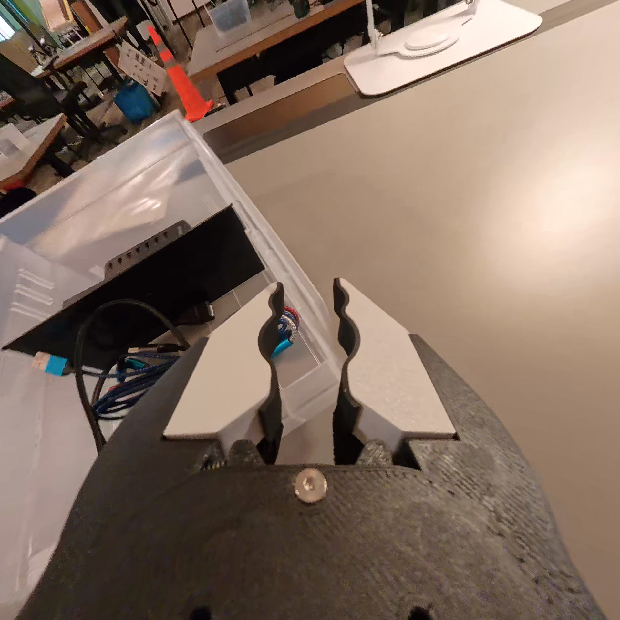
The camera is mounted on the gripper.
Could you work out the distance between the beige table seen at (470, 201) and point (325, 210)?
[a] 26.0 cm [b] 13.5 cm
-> b
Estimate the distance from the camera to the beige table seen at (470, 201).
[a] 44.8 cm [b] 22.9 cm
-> b
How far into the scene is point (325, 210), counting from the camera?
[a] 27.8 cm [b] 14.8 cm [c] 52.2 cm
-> a
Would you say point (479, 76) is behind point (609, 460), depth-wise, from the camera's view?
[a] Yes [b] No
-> a
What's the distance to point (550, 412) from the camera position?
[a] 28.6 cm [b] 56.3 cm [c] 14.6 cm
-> c
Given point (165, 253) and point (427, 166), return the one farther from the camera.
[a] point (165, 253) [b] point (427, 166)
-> b
